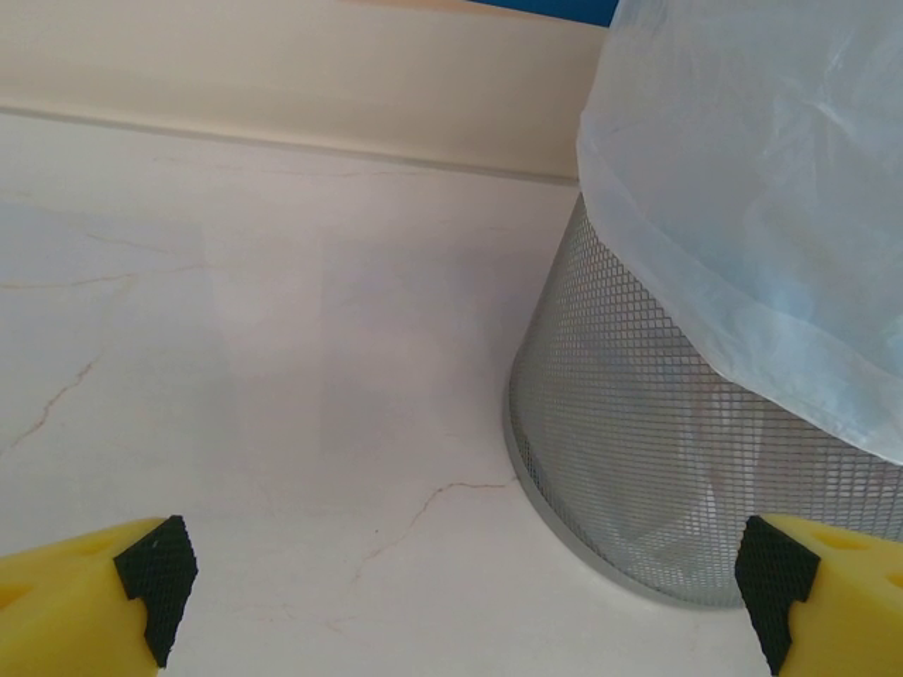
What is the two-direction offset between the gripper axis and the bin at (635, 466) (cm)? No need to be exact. Right 8 cm and down 8 cm
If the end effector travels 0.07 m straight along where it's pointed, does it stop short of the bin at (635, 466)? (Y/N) Y
